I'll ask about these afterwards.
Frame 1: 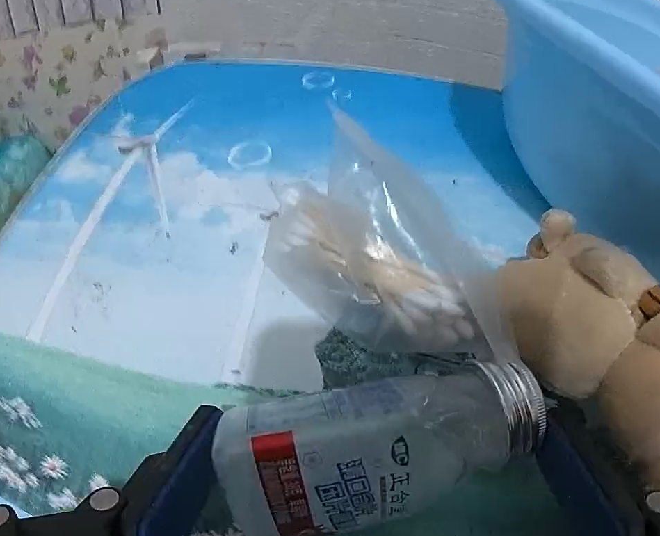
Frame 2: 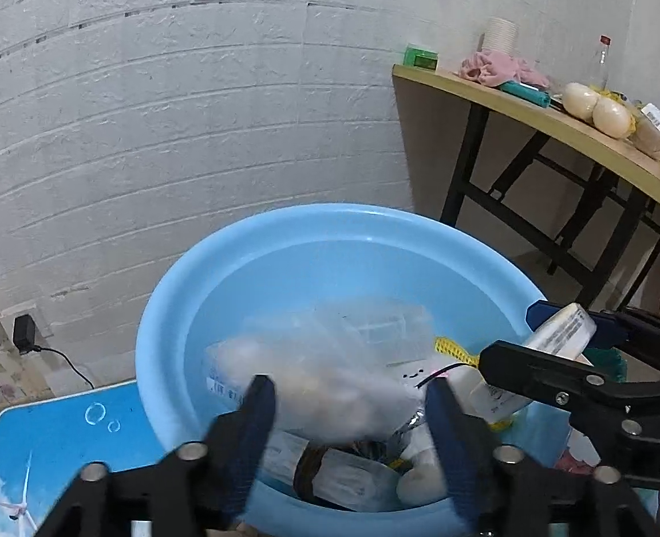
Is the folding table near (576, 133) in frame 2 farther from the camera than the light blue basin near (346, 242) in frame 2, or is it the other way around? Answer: folding table
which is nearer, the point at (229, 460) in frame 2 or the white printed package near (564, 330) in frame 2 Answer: point at (229, 460) in frame 2
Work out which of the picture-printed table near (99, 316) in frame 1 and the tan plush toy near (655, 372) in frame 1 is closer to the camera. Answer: tan plush toy
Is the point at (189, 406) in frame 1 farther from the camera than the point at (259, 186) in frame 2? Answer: nope
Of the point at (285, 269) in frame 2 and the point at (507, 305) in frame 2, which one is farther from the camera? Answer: point at (285, 269) in frame 2
